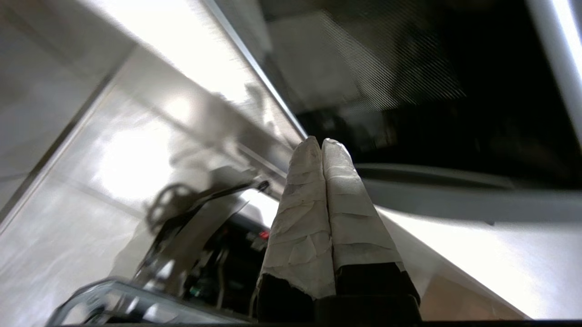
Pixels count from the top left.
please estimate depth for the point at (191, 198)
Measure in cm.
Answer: 115.2
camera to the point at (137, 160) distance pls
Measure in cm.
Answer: 108.0
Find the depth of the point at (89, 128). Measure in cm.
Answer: 102.2
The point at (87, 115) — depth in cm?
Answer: 101.5
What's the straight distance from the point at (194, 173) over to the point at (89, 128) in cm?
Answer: 38.6
